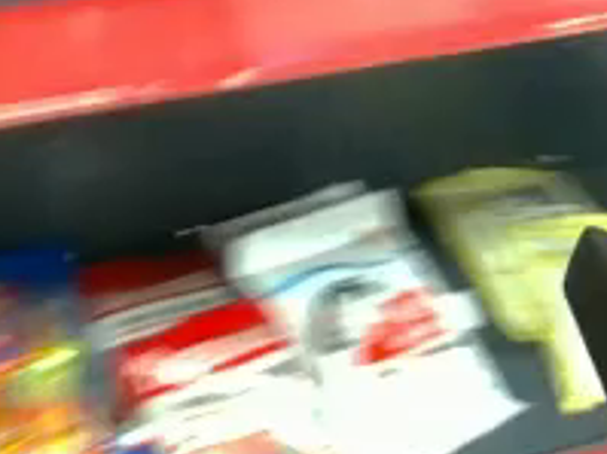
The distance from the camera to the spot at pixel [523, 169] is 0.98 m.
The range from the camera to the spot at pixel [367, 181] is 0.92 m.
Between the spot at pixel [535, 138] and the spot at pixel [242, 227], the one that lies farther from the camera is the spot at pixel [535, 138].
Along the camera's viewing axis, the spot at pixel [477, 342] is 0.82 m out.
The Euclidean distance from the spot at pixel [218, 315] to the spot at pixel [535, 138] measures 0.38 m.
